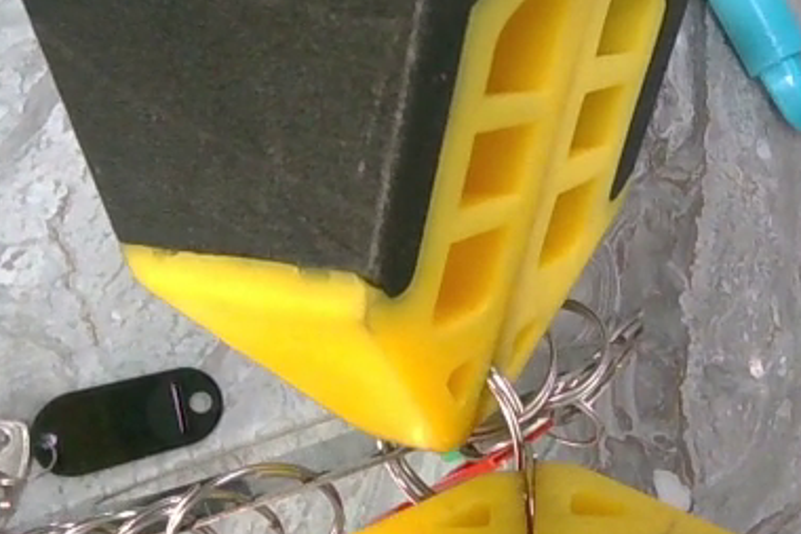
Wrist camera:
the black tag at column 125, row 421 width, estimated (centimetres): 2
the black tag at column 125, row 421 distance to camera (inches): 9
